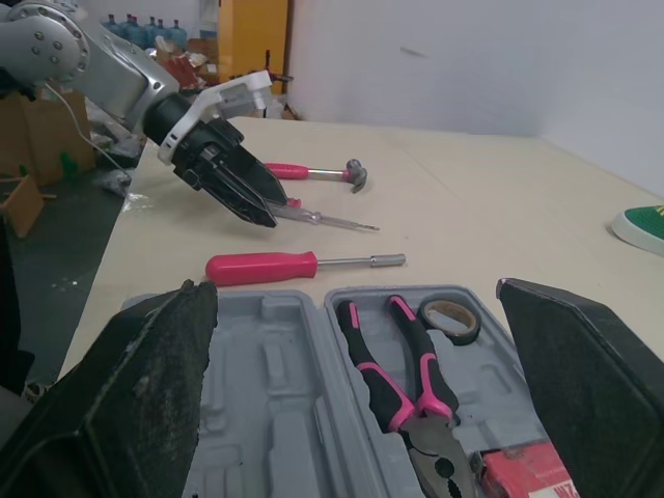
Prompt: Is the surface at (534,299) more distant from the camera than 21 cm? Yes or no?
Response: No

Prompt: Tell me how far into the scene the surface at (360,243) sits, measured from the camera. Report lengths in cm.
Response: It's about 38.6 cm away.

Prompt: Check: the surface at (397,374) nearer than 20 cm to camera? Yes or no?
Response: No

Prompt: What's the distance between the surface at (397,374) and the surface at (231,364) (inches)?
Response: Roughly 3.9 in in a straight line.

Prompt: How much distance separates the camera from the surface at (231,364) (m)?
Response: It's 0.232 m away.

